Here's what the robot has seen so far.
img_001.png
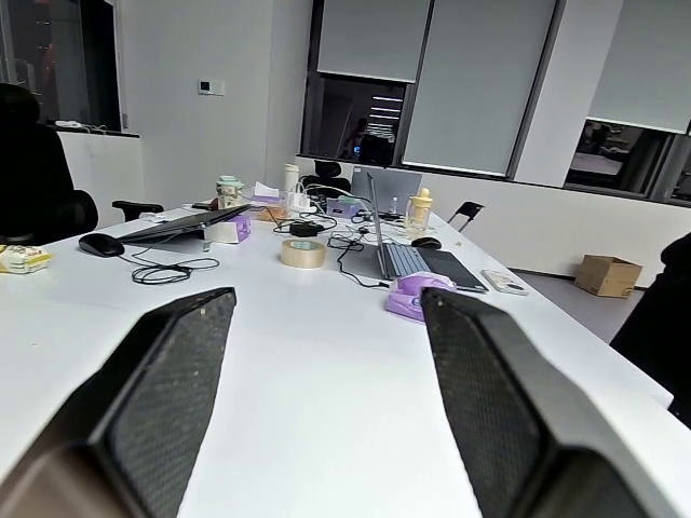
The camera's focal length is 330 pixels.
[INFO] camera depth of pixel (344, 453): 12.1 in
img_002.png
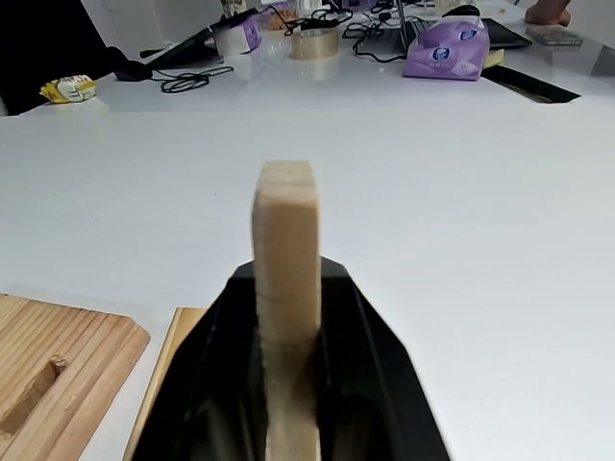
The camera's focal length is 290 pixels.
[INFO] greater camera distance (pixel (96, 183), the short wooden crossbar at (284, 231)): pixel (96, 183)
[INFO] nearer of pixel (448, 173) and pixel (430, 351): pixel (430, 351)
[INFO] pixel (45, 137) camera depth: 18.9 in
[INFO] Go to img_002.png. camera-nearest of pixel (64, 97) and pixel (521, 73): pixel (521, 73)
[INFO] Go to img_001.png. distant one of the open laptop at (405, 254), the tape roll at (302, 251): the open laptop
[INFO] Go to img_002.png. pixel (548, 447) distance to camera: 4.9 in
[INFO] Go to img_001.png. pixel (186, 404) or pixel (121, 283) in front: pixel (186, 404)
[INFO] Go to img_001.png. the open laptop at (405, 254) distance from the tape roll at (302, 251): 13.2 in
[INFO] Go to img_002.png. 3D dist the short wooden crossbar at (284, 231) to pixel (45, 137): 24.4 in
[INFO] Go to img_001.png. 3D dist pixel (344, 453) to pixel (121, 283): 19.8 in
